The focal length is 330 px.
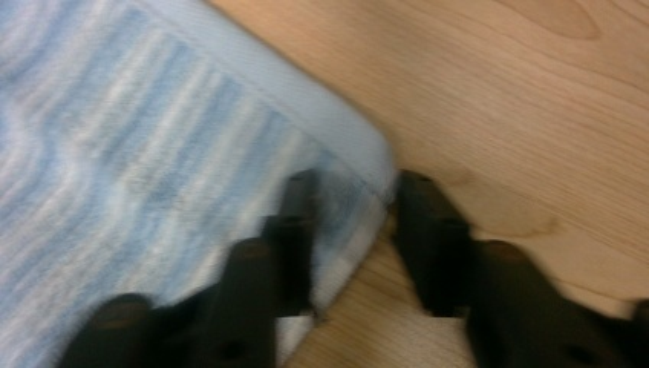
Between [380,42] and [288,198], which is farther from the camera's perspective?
[380,42]

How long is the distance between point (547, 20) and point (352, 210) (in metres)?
0.084

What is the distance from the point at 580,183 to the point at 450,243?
68 millimetres

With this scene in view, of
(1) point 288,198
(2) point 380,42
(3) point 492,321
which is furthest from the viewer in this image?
(2) point 380,42

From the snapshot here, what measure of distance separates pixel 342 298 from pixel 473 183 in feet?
0.192

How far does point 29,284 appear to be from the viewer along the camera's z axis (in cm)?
11.5

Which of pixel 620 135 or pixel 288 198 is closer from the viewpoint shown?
pixel 288 198

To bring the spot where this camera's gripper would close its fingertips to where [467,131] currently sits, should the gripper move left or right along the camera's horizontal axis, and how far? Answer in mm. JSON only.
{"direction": "right", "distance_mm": 37}

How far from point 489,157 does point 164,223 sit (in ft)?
0.359

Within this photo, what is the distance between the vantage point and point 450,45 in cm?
10.3

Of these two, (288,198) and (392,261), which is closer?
(288,198)

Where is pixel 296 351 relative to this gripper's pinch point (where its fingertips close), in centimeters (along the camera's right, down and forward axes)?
(-1.8, 4.9, 0.1)

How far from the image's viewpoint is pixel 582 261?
0.111 m

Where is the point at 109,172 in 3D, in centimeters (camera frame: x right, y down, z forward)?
(-7.2, -0.4, 11.0)

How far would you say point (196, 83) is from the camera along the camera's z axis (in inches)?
3.56

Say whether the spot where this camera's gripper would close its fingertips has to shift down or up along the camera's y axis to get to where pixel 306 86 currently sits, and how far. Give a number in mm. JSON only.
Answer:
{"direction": "up", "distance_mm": 36}

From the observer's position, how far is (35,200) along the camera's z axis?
11.2 cm

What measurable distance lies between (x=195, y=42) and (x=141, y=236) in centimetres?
6.6

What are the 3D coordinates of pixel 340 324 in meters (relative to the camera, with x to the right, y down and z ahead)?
(0.006, 0.048, 0.115)

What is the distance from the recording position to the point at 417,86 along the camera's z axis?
10.5 cm

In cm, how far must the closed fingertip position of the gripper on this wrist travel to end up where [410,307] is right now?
4.0

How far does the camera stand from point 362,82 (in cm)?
10.5

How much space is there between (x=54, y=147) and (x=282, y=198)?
8.5 cm

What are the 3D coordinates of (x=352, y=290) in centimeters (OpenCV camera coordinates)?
(1.0, 3.6, 11.3)

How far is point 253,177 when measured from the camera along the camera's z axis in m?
0.093

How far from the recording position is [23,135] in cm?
10.9

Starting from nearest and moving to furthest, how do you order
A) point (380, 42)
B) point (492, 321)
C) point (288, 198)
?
point (492, 321), point (288, 198), point (380, 42)
